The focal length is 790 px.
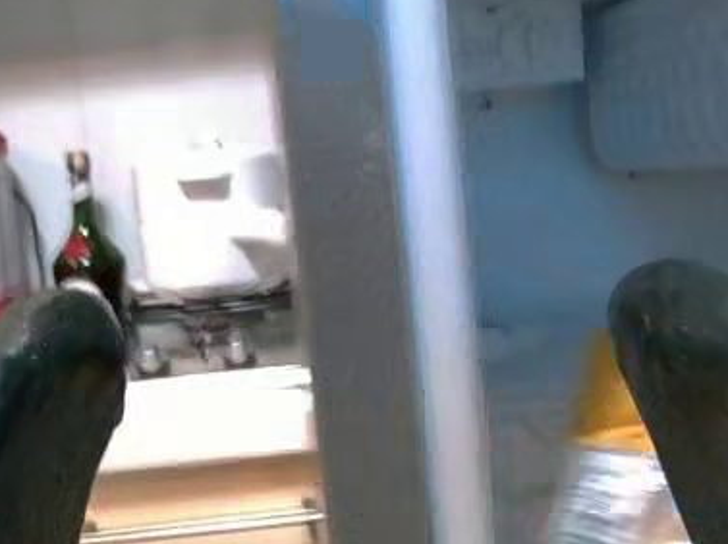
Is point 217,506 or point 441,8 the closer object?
point 441,8

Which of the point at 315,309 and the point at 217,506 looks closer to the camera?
the point at 315,309

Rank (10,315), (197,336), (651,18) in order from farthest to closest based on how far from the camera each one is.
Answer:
(197,336) → (651,18) → (10,315)

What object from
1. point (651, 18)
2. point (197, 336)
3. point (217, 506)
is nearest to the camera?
point (651, 18)

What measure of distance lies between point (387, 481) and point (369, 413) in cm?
1.6

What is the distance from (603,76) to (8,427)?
1.495ft

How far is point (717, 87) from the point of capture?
0.363 metres

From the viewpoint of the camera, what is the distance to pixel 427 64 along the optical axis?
162 mm

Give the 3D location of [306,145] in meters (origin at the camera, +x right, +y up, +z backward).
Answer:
(-0.012, 0.026, -0.160)

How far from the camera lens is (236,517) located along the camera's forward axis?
2.035ft

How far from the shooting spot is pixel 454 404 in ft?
0.580

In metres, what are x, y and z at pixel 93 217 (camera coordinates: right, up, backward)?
(-0.314, 0.062, -0.884)

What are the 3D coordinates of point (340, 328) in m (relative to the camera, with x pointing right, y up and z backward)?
(-0.005, -0.012, -0.169)

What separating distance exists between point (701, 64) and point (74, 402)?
0.364m

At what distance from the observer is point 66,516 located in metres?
0.079

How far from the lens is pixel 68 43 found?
875 mm

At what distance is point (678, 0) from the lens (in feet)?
1.257

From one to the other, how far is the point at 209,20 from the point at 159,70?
0.270 feet

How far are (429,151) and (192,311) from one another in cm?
72.3

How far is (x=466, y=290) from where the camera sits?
0.174m

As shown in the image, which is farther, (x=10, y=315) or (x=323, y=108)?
(x=323, y=108)

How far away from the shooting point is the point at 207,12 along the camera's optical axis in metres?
0.880
